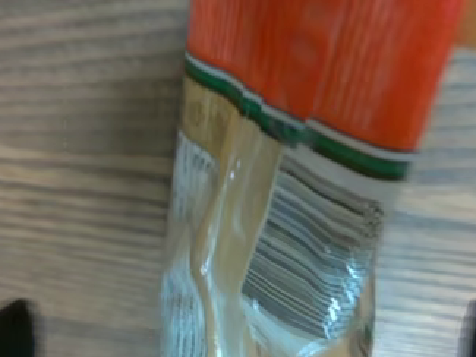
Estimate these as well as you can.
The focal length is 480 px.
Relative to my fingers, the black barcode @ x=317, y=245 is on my right.
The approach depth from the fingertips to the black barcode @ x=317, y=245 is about 3.9 centimetres.
